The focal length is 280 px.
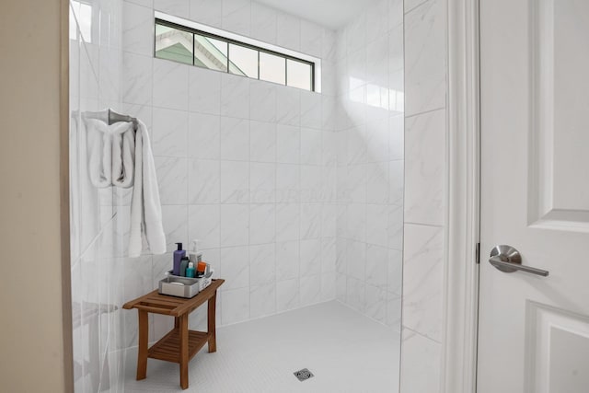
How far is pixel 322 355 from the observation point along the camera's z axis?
194 cm

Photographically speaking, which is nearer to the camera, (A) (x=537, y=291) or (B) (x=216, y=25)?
(A) (x=537, y=291)

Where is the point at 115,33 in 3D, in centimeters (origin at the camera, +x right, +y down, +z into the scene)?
(-94, -85, 146)

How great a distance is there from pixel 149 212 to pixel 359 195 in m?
1.94

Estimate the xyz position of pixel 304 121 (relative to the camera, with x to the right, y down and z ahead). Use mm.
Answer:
(96, -749, 2768)

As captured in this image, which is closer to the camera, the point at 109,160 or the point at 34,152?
the point at 34,152

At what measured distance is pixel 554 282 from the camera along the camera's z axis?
0.74 m

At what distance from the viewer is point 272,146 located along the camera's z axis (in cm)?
259

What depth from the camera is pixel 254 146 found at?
2.49 meters

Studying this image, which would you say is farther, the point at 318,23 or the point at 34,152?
the point at 318,23

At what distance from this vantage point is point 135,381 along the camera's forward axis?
1.63m

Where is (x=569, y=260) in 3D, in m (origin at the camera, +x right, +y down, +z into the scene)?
(0.70, 0.17, 0.71)

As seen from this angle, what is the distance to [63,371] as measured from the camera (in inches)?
13.1

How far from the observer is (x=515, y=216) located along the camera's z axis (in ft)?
2.66

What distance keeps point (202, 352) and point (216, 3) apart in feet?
8.93

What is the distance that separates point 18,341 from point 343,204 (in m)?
2.72

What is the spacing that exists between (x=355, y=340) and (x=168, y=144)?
2.10 meters

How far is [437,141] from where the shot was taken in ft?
3.13

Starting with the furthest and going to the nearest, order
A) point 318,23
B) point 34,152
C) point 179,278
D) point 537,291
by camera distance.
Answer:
1. point 318,23
2. point 179,278
3. point 537,291
4. point 34,152

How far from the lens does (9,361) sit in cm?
30

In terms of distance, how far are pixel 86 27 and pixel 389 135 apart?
2180mm

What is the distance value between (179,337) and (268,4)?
2.75 meters

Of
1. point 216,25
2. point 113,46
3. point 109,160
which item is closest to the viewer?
point 109,160
